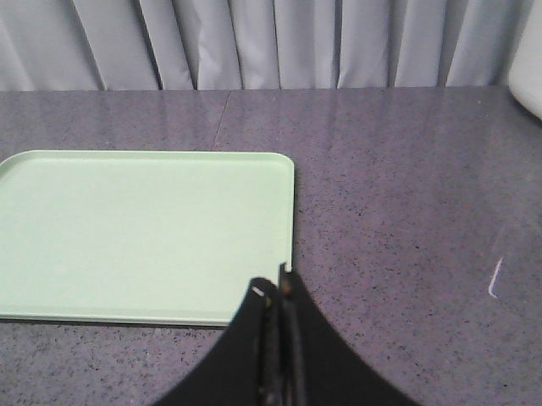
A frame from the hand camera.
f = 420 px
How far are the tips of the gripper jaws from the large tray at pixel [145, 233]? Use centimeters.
34.3 centimeters.
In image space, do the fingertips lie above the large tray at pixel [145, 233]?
No.
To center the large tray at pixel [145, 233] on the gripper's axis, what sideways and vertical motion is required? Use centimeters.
Left 13.3 centimeters / down 12.0 centimeters.
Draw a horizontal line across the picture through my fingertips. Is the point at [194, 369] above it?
No.
